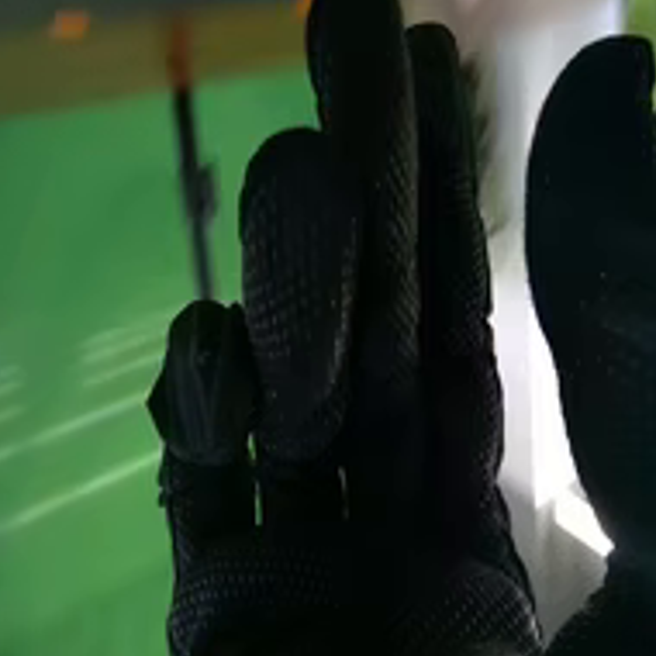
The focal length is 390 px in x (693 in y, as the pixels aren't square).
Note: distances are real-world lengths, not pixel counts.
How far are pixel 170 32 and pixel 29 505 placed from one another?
114.3cm

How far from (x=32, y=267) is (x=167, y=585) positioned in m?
0.63

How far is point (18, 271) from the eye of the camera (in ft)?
3.34

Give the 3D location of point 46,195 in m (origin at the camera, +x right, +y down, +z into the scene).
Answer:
(-0.738, -0.196, 1.027)

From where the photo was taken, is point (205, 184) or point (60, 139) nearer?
point (205, 184)

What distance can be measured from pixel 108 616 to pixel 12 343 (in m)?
0.51

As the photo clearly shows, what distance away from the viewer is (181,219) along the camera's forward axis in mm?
1151

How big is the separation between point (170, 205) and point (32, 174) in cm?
33.3

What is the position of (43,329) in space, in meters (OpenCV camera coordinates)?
(-0.761, 0.003, 1.047)

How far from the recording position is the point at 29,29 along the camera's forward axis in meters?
0.21

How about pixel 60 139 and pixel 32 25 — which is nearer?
pixel 32 25

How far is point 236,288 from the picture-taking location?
119.1 cm

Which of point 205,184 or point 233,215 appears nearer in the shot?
point 205,184

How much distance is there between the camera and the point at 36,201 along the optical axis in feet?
3.35

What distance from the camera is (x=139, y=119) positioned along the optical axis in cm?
109.4

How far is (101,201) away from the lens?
1075mm

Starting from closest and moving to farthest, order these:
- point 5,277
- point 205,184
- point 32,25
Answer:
point 32,25 < point 205,184 < point 5,277

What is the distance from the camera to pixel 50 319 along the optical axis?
1.05 metres

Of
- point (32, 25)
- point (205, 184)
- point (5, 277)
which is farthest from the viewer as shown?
point (5, 277)

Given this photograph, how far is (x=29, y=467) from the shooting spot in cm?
106.0

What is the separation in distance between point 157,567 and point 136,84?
3.577 ft

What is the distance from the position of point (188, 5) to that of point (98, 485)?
112.0cm

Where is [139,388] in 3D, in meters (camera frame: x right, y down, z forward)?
(-0.549, 0.099, 1.144)
